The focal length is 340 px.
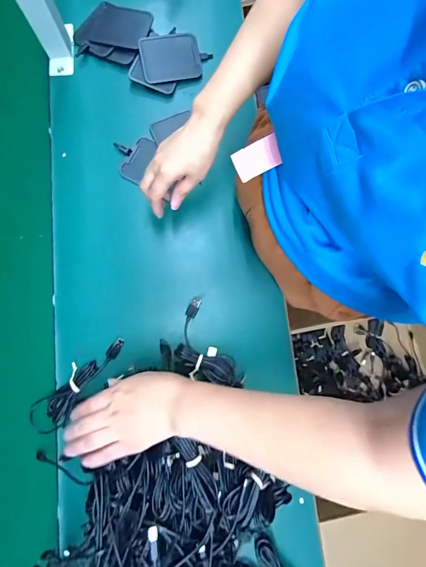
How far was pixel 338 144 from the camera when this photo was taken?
0.208 m

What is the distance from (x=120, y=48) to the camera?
0.506m

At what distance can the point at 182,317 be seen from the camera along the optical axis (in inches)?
21.46

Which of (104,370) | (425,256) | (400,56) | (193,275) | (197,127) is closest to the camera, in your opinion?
(400,56)

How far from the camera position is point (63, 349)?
50.6 cm

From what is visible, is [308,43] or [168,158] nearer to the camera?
[308,43]

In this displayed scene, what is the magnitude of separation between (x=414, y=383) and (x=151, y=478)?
0.842 metres

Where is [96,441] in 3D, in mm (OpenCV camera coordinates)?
(-128, 159, 397)

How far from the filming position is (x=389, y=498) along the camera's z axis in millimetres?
272

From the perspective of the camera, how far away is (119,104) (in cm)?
52.0

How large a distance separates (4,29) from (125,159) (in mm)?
413

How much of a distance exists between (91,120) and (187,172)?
26.1cm

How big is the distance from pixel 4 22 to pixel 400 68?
30.59 inches

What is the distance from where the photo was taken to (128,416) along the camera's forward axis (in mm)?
389

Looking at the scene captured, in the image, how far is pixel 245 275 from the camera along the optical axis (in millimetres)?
576

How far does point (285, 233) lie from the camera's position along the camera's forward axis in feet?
1.153

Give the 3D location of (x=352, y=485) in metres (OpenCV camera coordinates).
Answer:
(0.098, 0.138, 0.288)

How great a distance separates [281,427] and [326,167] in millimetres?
215

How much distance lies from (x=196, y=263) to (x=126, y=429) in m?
0.264

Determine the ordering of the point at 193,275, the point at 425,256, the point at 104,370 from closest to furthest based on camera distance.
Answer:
the point at 425,256, the point at 104,370, the point at 193,275

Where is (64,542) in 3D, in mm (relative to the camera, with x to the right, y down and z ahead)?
(-193, 316, 496)

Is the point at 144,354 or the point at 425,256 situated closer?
the point at 425,256

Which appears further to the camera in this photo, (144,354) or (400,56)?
(144,354)
